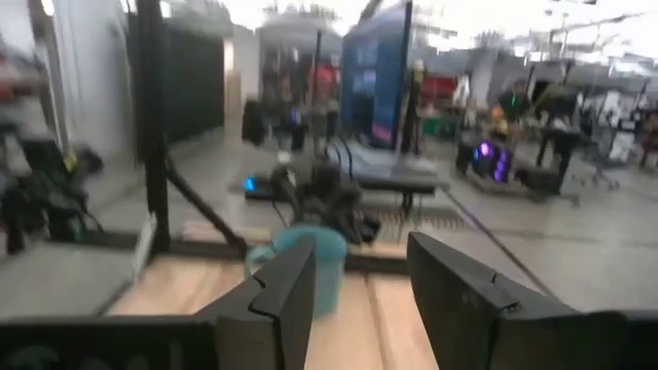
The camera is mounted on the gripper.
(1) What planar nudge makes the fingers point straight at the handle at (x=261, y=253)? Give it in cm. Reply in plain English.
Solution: About 12.0 cm left and 23.2 cm down.
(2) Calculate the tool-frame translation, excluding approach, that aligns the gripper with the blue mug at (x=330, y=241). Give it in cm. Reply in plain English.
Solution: Go 1.0 cm left and 18.6 cm down.
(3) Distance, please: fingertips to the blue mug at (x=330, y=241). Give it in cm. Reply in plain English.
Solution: approx 37.5 cm
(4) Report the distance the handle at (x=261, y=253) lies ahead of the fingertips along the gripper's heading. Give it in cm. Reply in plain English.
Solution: The handle at (x=261, y=253) is 36.6 cm ahead.
